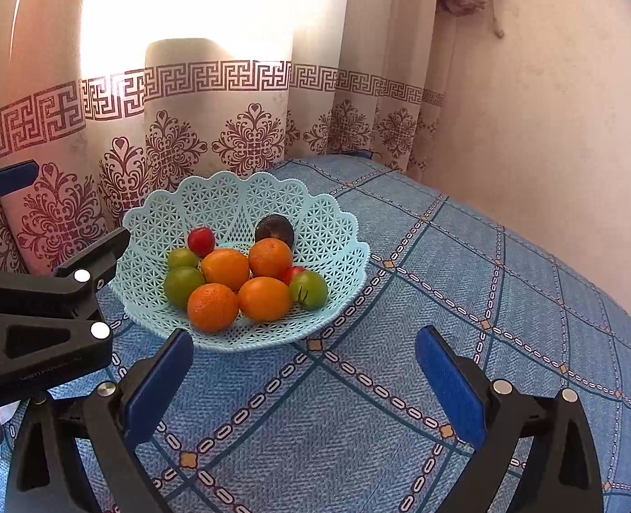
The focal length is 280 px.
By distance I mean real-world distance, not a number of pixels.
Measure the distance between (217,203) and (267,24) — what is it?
0.962 feet

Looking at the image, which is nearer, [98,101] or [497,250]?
[98,101]

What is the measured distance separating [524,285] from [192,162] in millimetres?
546

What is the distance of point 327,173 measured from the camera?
451 millimetres

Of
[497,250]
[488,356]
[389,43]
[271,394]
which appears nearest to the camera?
[271,394]

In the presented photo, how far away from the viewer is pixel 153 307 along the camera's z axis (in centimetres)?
18.4

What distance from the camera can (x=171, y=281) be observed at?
0.195 metres

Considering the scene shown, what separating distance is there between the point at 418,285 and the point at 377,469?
0.188m

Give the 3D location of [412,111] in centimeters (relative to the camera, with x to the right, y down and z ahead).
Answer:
(27.3, -39.8, 65.9)

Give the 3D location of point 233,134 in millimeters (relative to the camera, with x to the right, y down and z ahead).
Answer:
(-129, -194, 397)

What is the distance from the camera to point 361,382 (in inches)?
7.54

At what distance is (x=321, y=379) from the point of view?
190mm

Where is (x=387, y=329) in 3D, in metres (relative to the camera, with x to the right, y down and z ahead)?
(0.063, 0.064, 0.232)

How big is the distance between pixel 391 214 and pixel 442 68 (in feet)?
2.791

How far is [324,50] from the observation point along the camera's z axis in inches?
15.95

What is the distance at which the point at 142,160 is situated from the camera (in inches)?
9.88

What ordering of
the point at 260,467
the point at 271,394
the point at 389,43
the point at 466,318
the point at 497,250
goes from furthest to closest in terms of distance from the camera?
the point at 389,43
the point at 497,250
the point at 466,318
the point at 271,394
the point at 260,467

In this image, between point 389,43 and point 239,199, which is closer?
point 239,199

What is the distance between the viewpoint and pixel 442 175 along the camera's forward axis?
40.62 inches

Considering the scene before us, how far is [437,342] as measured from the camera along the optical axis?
93 mm

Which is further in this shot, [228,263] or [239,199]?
[239,199]

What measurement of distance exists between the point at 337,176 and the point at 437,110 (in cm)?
74.8

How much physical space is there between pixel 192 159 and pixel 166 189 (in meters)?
0.067
